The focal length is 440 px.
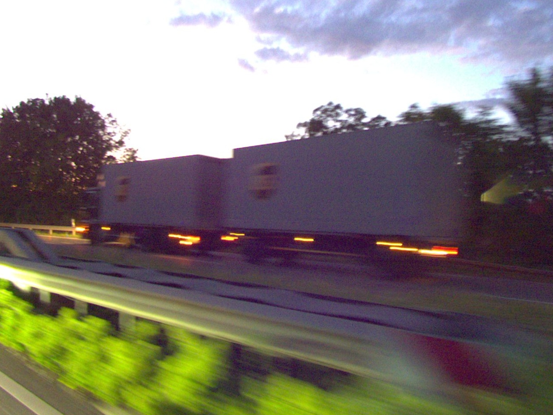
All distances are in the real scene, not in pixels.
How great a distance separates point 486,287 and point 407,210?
2482 millimetres

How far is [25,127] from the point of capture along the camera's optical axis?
37770 millimetres

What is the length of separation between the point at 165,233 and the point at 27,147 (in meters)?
25.9

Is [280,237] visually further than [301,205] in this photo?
Yes

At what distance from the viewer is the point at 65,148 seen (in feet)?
114

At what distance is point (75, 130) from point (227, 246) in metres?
24.5

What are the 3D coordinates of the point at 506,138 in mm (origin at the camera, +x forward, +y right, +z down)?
(14978, 7625, -2220)

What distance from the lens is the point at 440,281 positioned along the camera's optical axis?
38.9ft

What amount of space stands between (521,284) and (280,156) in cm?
746

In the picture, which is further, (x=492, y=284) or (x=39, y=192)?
(x=39, y=192)

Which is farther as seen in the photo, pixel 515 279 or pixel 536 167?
pixel 536 167

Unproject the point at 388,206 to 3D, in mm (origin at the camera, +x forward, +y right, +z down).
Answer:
(11448, 2861, -19)

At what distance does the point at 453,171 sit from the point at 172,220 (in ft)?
36.4

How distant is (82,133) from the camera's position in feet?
124

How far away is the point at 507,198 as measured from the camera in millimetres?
18042

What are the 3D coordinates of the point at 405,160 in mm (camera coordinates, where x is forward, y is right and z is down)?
(11173, 3205, -1135)

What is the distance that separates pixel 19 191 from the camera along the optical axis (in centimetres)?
4448

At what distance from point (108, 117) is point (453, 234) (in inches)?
1368

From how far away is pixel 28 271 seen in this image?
19.2ft

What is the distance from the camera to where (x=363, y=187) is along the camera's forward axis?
11947 millimetres

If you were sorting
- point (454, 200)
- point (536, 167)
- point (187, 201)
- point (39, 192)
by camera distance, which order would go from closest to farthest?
1. point (454, 200)
2. point (536, 167)
3. point (187, 201)
4. point (39, 192)

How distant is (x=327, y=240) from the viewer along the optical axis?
43.6ft

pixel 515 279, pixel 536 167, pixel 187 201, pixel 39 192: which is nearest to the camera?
pixel 515 279
